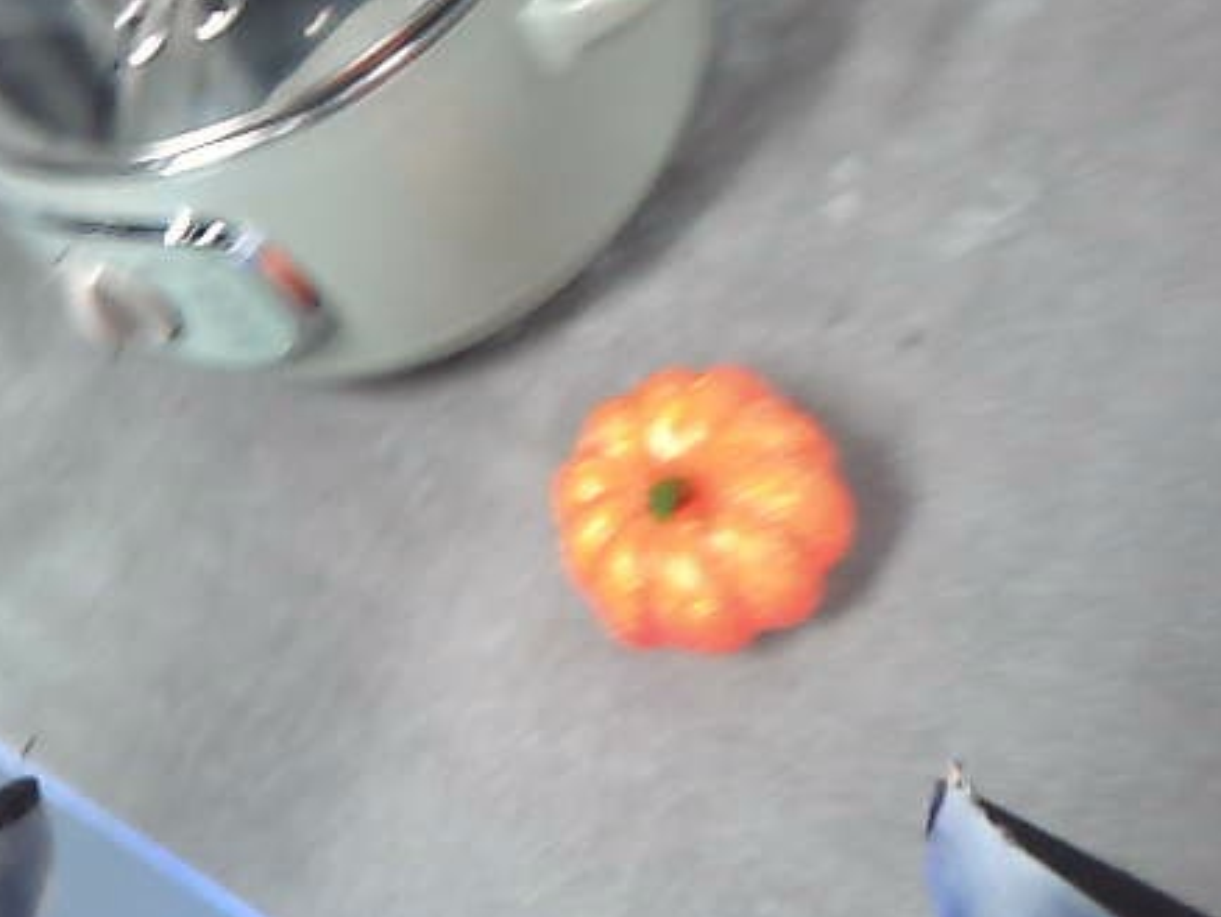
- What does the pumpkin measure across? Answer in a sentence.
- The real-world width of the pumpkin is close to 79 millimetres.
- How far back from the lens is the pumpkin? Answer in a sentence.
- The picture puts the pumpkin at a depth of 336 millimetres.
